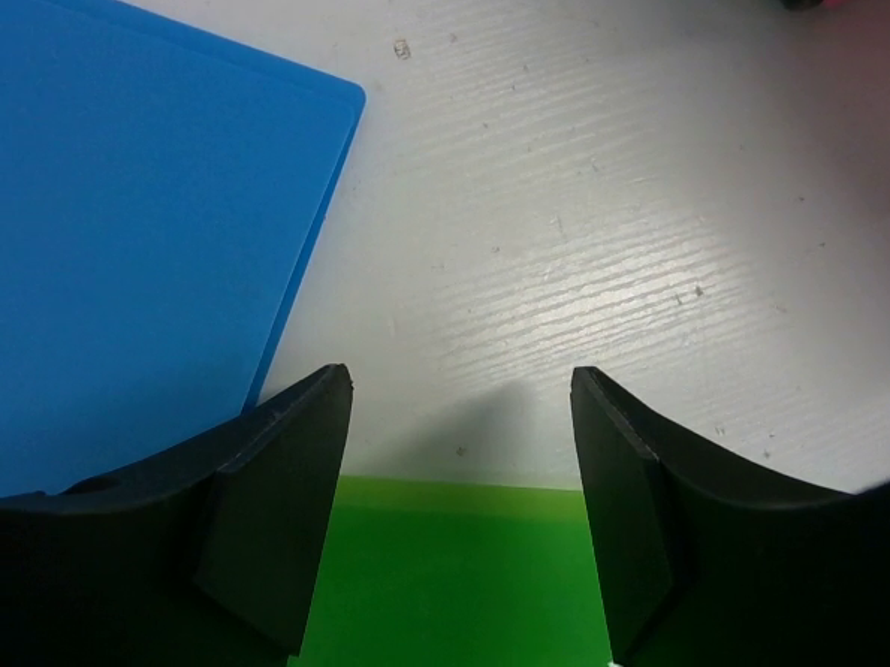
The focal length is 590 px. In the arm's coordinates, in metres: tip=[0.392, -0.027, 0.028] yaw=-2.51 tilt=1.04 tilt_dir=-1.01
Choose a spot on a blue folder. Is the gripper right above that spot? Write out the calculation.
Blue folder: pixel (174, 154)
Spot straight below the gripper: (451, 384)
Gap right in the picture: about -0.083 m
Gap up in the picture: about 0.067 m
Picture right, in the arm's axes = (cos(yaw), sin(yaw)) = (cos(-2.51), sin(-2.51)) = (-0.807, -0.590)
Picture up, in the arm's axes = (-sin(yaw), cos(yaw)) = (0.590, -0.807)
Move = gap right * picture right + gap up * picture up = -0.083 * (-0.807, -0.590) + 0.067 * (0.590, -0.807) = (0.107, -0.005) m
Goal = tip + move = (0.392, -0.027) + (0.107, -0.005) = (0.499, -0.032) m
Length of the move = sqrt(0.107^2 + (-0.005)^2) = 0.107 m
Lined up (within 0.02 m)? 0.107 >= 0.02, so no
